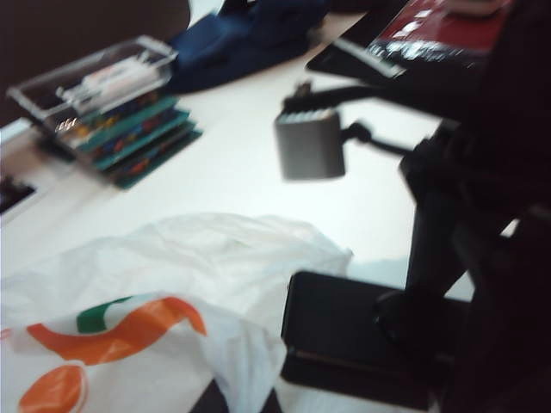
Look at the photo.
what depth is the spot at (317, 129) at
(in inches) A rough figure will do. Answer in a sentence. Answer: Seen from the camera, the spot at (317, 129) lies at a depth of 5 in.
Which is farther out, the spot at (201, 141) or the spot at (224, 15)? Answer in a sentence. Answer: Of the spot at (201, 141) and the spot at (224, 15), the one farther from the camera is the spot at (224, 15).
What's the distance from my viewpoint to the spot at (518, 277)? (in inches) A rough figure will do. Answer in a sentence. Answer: Measured from the camera, the spot at (518, 277) is 4 in away.
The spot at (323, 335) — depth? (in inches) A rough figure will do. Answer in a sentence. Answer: In this image, the depth of the spot at (323, 335) is roughly 7 in.
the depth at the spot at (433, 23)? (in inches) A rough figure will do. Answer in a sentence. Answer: Seen from the camera, the spot at (433, 23) lies at a depth of 26 in.
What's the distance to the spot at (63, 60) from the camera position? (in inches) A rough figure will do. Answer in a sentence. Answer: From where the picture was taken, the spot at (63, 60) is about 22 in away.
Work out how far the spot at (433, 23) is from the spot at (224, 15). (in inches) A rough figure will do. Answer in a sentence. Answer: The real-world distance between the spot at (433, 23) and the spot at (224, 15) is approximately 14 in.
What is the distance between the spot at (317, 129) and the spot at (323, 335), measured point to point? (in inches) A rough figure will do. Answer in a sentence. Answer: From the spot at (317, 129) to the spot at (323, 335) it is 4 in.
